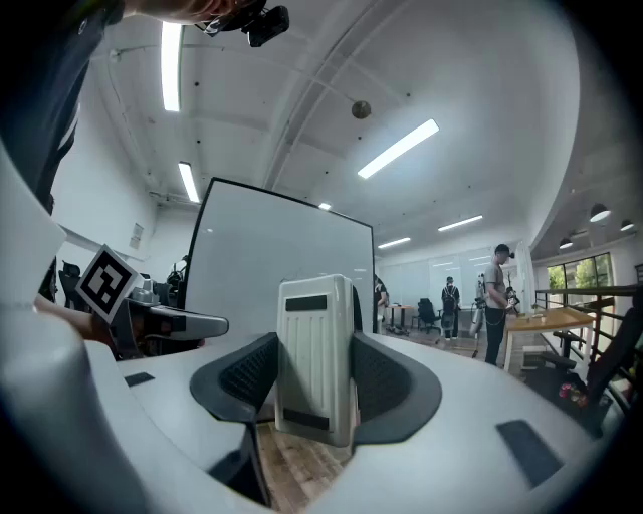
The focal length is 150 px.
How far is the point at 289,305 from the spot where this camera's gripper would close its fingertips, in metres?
0.025

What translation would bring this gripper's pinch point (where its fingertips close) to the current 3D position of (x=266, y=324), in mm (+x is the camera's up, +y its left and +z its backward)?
(-291, 267, -595)

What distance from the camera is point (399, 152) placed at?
1473mm

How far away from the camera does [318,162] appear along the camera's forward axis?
2.631 meters

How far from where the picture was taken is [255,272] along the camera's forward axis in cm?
71.7

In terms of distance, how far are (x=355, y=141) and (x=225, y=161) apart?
2.386m

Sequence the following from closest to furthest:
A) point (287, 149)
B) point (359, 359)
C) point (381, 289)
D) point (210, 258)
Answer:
point (359, 359)
point (210, 258)
point (287, 149)
point (381, 289)

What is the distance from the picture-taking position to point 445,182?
2.735m

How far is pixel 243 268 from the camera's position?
2.267 ft

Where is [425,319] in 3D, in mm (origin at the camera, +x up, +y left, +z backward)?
(-1919, -3143, -3882)

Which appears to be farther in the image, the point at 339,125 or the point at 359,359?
the point at 339,125

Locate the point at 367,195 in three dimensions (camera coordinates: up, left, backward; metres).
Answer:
(1.546, -1.155, -3.603)

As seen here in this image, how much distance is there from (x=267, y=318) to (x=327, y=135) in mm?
2630

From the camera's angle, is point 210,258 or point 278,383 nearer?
point 278,383

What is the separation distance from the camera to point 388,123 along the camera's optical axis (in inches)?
68.79

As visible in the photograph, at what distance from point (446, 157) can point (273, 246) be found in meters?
3.463

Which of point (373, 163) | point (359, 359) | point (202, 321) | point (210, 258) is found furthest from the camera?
point (373, 163)

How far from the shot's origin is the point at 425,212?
4.043 meters

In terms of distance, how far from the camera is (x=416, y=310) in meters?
4.295

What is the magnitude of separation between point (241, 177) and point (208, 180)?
840 mm

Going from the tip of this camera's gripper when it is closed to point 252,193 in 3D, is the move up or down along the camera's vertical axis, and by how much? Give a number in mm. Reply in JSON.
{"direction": "up", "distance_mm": 403}

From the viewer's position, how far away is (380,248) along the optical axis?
5.998 meters

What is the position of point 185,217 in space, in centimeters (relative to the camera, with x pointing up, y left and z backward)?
(111.7, 388.5, -342.1)

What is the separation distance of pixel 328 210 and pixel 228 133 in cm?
230.7

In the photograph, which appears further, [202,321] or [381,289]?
[381,289]

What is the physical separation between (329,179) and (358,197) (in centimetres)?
99.5

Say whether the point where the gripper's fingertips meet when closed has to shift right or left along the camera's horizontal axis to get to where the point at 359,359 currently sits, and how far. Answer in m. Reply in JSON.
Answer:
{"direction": "right", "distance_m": 0.030}
